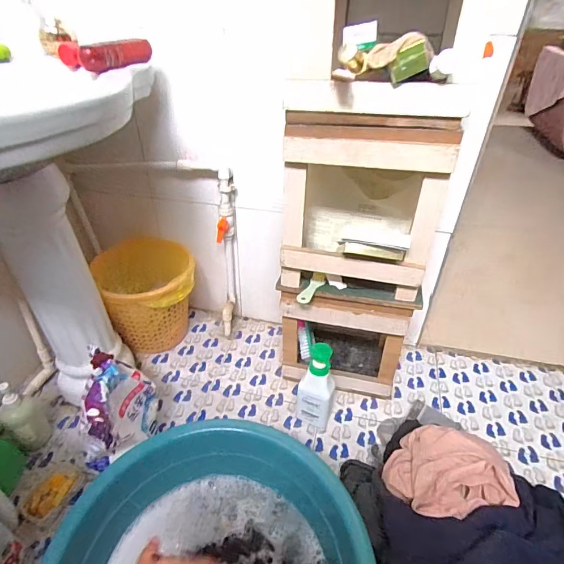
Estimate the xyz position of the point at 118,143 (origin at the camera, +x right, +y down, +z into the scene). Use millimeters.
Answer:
(-402, -338, 918)

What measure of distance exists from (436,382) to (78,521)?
34.80 inches

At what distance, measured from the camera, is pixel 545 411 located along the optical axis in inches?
38.63

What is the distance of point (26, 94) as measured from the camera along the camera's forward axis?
26.53 inches

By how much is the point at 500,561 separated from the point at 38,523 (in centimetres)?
83.3

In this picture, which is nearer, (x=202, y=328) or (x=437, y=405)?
(x=437, y=405)

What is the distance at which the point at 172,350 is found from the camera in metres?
1.110

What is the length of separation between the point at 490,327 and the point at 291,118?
3.245ft

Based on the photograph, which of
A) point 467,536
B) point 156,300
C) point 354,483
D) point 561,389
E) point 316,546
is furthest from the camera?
point 561,389

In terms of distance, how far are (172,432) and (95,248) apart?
65.7 centimetres

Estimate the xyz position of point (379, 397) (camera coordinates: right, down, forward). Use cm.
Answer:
(24.6, 29.6, 97.6)

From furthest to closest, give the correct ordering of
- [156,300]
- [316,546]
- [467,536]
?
[156,300] > [316,546] > [467,536]

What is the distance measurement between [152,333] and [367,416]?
2.007 feet

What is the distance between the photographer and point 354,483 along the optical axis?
75.3 centimetres

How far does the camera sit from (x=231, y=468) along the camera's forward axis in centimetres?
75.4

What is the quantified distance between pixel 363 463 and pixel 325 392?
172mm

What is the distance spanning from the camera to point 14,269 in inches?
28.09

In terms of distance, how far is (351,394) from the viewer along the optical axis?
1021 mm

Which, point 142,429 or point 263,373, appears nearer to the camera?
point 142,429

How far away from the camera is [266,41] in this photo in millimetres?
839

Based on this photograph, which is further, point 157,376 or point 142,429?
point 157,376

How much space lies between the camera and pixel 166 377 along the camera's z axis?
1037mm

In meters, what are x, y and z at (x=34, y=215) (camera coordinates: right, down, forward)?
(-0.455, -0.121, 0.678)
